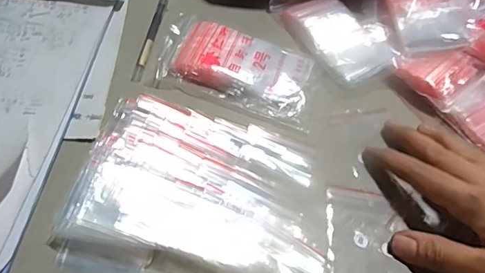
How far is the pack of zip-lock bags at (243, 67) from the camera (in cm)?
40.9
